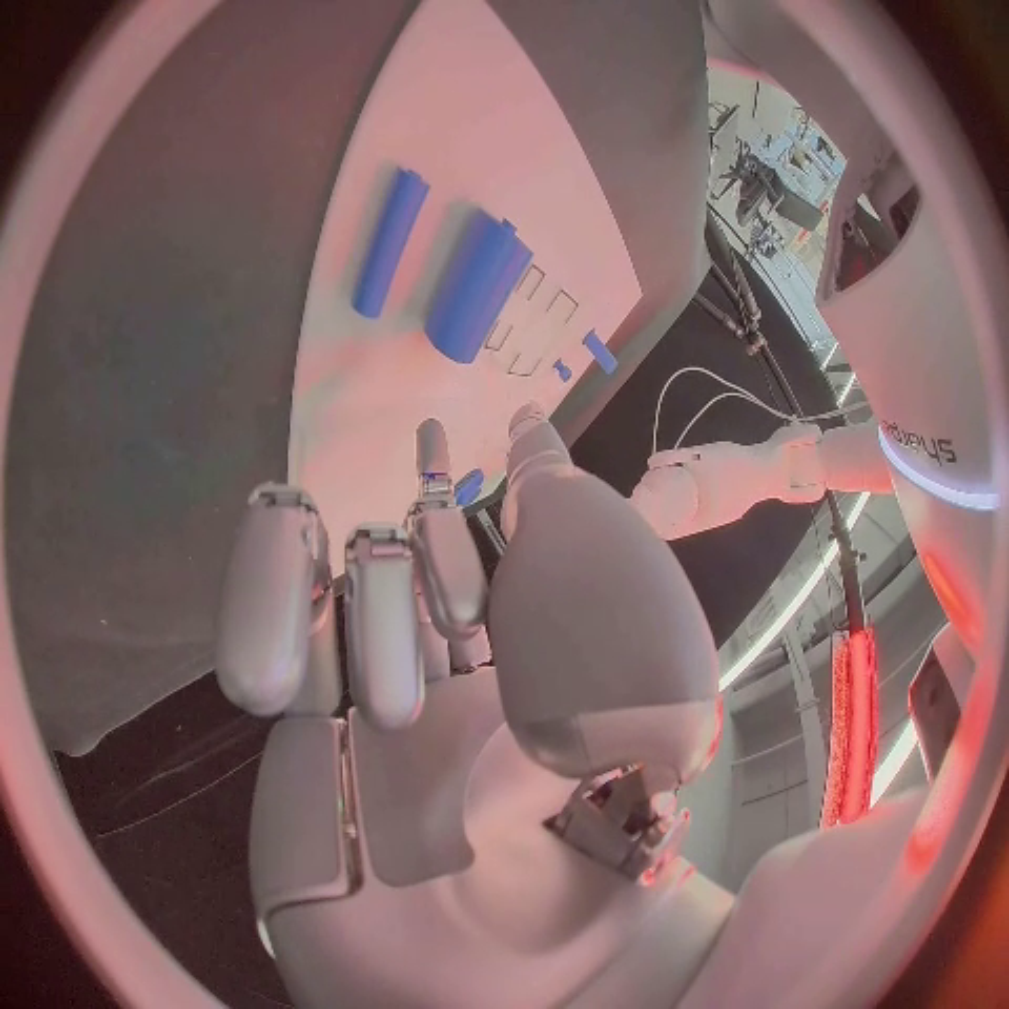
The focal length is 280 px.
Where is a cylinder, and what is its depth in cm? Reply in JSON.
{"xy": [471, 286], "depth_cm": 12.2}
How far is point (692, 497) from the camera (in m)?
0.360
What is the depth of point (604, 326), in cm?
31.0
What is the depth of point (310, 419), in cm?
13.5
